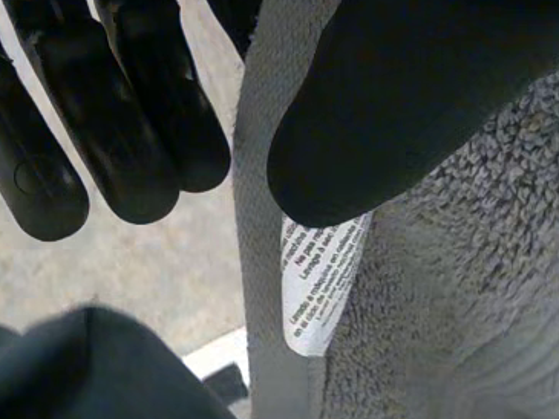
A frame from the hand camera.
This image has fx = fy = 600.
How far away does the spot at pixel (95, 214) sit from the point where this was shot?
620 mm
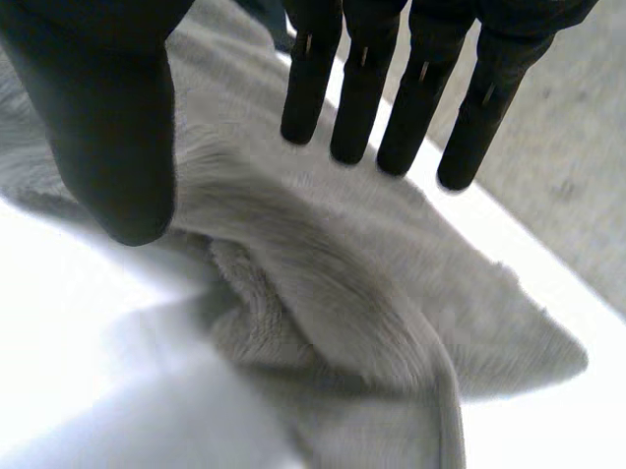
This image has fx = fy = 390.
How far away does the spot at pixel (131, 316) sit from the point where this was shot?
168 mm
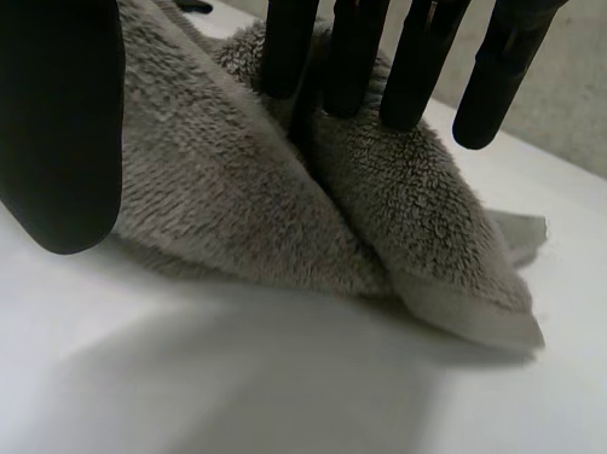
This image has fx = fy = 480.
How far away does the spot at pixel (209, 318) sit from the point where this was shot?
185 mm
